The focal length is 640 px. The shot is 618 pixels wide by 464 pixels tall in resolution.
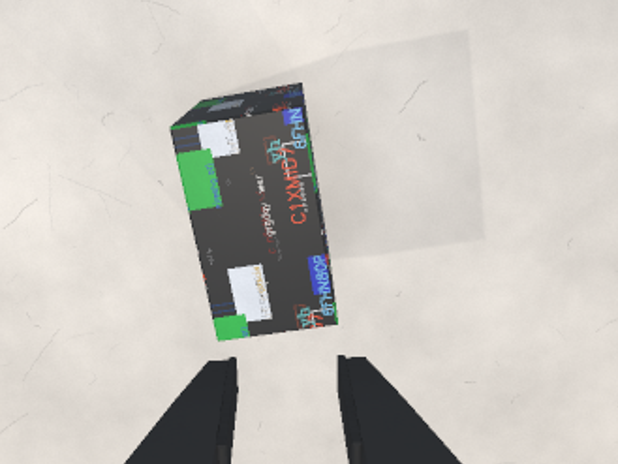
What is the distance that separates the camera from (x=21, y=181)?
0.960 feet

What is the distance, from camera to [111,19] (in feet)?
0.889

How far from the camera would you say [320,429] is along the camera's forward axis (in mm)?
337

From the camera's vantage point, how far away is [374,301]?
314mm

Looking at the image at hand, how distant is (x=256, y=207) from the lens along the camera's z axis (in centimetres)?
22.0

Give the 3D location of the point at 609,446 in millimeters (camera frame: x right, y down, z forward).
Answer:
(154, 110, 342)

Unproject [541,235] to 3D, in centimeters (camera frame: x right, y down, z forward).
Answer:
(10.8, 0.2, 30.5)

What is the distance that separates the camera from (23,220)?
0.299 metres

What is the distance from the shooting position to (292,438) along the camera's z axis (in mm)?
339

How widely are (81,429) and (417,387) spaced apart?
17.7cm

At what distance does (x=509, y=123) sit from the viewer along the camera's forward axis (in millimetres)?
288
